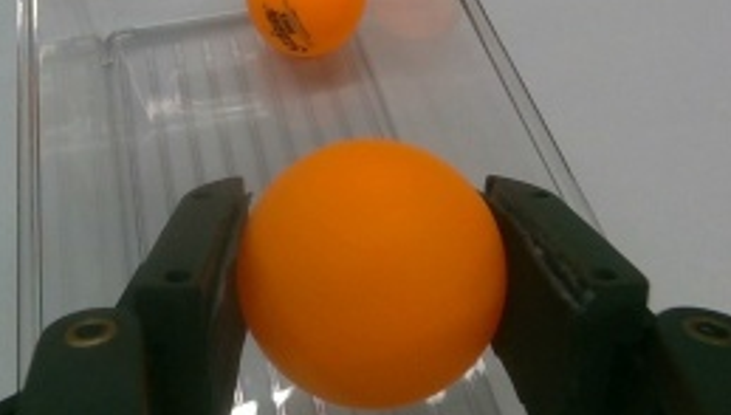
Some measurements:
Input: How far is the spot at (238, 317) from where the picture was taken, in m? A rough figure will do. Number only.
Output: 0.09
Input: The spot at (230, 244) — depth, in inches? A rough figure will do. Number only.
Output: 3
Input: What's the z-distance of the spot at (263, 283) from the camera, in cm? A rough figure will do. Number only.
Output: 8
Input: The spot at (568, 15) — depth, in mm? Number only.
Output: 245
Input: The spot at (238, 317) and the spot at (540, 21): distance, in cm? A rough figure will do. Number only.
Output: 20
